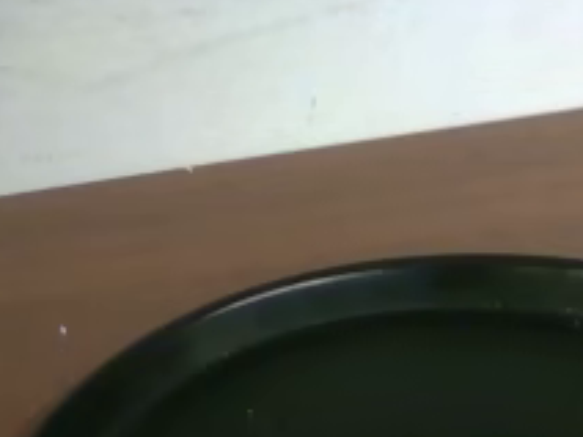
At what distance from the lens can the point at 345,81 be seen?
2.091ft

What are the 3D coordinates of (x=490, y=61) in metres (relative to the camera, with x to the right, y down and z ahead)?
(0.130, -0.105, 0.655)

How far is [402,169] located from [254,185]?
0.315 ft

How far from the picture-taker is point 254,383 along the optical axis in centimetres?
39.9

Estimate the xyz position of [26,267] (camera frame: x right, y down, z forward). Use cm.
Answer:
(-15.9, 2.9, 51.6)

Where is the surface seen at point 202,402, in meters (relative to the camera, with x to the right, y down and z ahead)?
(-0.040, 0.081, 0.387)

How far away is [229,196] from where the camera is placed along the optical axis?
59.0cm

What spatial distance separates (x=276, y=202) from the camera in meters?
0.58

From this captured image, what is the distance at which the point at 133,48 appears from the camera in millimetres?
595

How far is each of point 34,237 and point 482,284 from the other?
273 millimetres

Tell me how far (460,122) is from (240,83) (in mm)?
161

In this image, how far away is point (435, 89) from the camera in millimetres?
654

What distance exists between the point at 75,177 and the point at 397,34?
23.8cm

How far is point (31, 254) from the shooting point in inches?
21.00

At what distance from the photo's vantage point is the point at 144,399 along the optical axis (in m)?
0.38

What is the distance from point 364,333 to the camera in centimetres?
43.2
